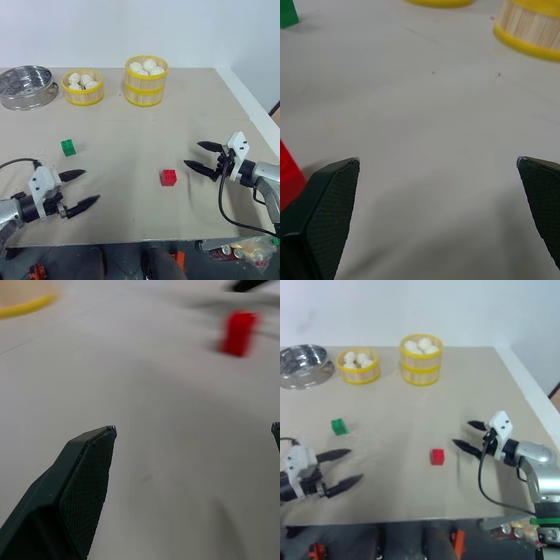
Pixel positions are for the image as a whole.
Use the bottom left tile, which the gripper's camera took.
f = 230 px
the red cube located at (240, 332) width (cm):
3.0
